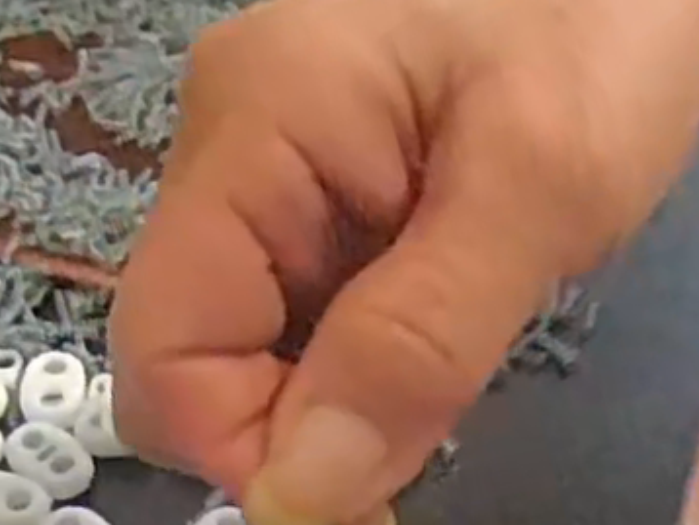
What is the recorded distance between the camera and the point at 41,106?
383mm

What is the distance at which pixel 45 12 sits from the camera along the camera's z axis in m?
0.425

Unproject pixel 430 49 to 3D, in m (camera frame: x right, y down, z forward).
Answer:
(0.011, -0.029, 0.174)

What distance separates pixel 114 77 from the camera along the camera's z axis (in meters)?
0.396

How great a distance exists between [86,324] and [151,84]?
0.363 ft

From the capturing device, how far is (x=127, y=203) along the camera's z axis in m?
0.332

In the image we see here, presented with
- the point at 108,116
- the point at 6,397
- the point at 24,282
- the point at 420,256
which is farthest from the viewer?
the point at 108,116

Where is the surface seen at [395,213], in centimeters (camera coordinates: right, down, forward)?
(0.7, -0.7, 17.9)

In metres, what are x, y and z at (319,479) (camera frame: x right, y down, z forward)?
(-0.004, 0.030, 0.166)

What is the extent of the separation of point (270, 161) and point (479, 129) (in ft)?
0.094

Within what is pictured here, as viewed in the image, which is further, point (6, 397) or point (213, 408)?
point (6, 397)

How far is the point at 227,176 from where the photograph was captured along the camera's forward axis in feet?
0.558

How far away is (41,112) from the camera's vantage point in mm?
380

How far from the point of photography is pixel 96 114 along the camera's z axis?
1.256ft

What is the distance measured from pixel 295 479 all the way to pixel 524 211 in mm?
47

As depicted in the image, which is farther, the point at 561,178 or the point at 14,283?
the point at 14,283

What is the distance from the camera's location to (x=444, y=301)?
0.541ft

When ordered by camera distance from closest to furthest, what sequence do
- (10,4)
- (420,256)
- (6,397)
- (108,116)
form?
1. (420,256)
2. (6,397)
3. (108,116)
4. (10,4)

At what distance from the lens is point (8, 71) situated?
0.397 meters

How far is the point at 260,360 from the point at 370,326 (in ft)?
0.059

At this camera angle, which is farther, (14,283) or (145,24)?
(145,24)

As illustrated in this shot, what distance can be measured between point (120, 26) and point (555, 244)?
28.1 cm
